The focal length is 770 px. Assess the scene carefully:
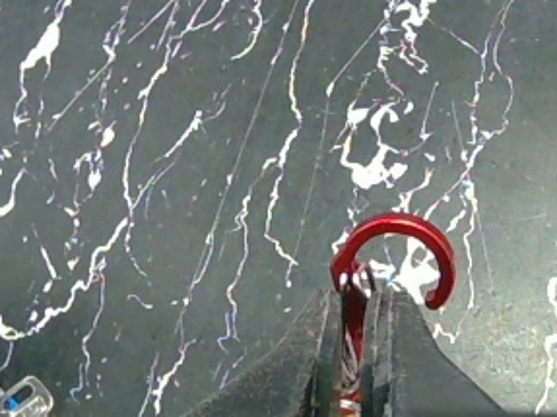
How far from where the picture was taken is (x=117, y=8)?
0.413 m

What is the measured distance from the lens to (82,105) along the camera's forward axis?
0.401 m

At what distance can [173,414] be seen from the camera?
13.23 inches

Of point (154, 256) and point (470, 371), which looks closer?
point (470, 371)

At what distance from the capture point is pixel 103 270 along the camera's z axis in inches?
14.51

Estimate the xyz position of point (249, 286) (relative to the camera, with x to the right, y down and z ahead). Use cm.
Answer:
(-1.2, 3.4, 34.4)

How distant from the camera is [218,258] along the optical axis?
1.158 ft

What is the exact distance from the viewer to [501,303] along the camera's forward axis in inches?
12.10

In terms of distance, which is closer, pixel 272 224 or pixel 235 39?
pixel 272 224

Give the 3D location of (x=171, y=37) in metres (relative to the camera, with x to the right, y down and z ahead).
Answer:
(-0.052, -0.086, 0.398)

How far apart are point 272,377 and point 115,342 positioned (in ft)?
0.843

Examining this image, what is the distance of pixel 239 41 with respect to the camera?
15.15 inches

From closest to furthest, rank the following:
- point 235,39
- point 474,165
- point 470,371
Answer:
point 470,371 → point 474,165 → point 235,39

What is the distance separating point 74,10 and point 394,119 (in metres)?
0.186

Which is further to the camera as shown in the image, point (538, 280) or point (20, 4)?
point (20, 4)

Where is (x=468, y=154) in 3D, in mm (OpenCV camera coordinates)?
(84, -24, 331)

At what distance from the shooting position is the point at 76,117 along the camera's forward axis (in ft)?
1.313

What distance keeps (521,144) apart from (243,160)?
0.420 ft

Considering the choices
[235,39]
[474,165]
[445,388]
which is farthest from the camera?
[235,39]

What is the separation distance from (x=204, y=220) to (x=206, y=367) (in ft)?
0.221

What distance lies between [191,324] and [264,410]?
256mm

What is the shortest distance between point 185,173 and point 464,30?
0.148 meters

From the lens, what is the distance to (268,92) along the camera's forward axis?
371 millimetres
